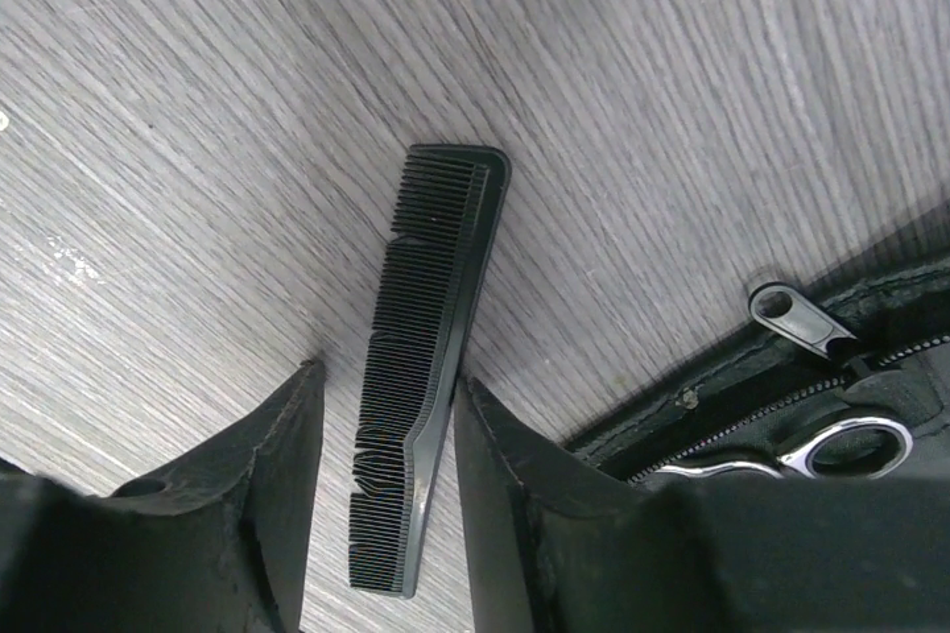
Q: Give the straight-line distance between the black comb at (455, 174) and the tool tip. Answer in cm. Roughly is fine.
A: 6 cm
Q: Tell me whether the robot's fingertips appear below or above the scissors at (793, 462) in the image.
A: Above
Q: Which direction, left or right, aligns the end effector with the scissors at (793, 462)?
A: Right
